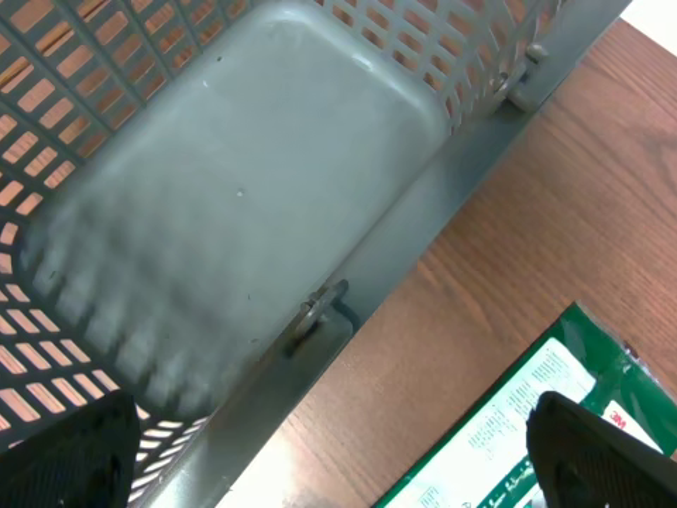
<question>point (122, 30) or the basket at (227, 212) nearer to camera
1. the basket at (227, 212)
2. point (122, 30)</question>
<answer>2</answer>
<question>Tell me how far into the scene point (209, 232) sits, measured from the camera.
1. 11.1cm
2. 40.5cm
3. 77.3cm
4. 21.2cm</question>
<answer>2</answer>
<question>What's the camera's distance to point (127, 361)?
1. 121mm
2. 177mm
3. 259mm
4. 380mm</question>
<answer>4</answer>
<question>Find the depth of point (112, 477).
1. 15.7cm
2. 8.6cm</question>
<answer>2</answer>
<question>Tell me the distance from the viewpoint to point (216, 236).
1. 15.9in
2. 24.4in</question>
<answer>1</answer>
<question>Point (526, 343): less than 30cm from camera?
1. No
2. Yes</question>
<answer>1</answer>
